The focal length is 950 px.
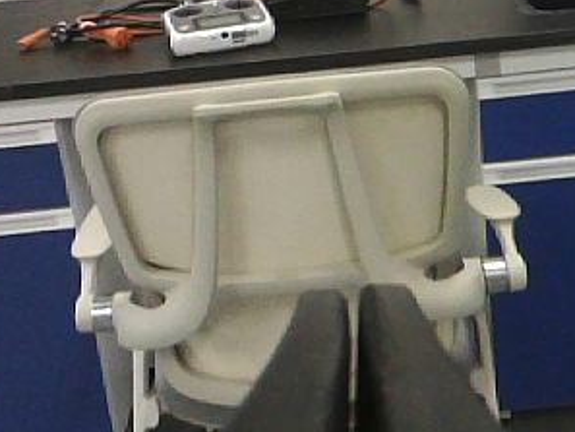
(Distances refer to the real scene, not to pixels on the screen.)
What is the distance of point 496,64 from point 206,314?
64.2 cm

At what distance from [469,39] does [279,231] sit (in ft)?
1.767

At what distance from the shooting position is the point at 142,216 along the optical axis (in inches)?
43.49

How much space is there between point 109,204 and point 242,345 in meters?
0.247

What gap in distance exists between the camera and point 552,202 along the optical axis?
1.547 meters

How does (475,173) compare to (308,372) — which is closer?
(308,372)

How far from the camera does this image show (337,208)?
1059 millimetres

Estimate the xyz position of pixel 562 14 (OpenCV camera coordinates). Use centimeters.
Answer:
(44.9, -32.8, 150.6)

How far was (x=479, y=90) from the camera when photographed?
57.63 inches

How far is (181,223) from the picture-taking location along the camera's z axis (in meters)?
1.089

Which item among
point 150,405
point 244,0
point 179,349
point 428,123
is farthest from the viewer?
point 244,0

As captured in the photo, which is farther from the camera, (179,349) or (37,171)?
(37,171)

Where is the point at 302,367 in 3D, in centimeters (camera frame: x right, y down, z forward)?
(0.2, 1.5, 9.5)

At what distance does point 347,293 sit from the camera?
1.090m

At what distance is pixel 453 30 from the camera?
58.78 inches

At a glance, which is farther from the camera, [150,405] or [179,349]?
[150,405]

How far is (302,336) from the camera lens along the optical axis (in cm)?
10.3

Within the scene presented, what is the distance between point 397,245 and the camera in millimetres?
1099

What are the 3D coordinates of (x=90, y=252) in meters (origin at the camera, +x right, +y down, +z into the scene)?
(-0.247, 0.044, 1.223)

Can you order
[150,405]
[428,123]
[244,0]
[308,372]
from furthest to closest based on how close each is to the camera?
1. [244,0]
2. [150,405]
3. [428,123]
4. [308,372]

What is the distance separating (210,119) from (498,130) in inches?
26.16

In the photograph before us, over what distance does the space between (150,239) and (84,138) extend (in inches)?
5.80

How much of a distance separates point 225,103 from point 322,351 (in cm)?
87.6
